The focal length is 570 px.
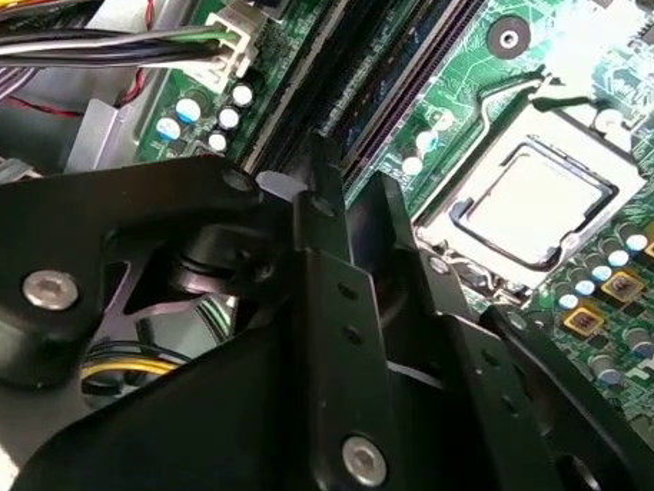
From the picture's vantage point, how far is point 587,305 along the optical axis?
0.200 m

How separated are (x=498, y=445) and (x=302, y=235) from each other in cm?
4.6

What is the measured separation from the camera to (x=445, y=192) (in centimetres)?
18.3

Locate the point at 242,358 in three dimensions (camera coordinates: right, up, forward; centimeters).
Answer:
(-1.2, -1.6, 7.9)

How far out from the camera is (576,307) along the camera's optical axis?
0.199m

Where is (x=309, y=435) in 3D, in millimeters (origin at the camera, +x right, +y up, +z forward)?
(-2, -21, 64)

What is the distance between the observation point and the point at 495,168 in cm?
17.6

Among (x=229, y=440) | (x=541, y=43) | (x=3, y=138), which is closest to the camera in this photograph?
(x=229, y=440)

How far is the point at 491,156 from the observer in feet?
0.570

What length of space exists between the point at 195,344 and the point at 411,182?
4.99 inches

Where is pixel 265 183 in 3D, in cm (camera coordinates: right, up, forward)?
(-1.3, 1.3, 11.7)

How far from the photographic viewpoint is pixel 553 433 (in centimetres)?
10.4

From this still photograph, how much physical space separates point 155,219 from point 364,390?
0.042m

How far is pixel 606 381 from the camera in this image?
215mm

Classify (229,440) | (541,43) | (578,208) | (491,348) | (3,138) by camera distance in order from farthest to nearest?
(3,138)
(578,208)
(541,43)
(491,348)
(229,440)

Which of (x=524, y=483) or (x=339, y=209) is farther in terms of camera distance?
(x=339, y=209)

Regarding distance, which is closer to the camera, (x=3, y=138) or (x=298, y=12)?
(x=298, y=12)

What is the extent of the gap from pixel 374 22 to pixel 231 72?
4.2 centimetres

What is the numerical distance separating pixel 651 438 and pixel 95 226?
24.2 centimetres

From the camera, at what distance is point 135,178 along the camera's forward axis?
0.306 feet

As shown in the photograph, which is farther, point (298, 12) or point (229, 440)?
point (298, 12)

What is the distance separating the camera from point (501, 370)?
0.093 m
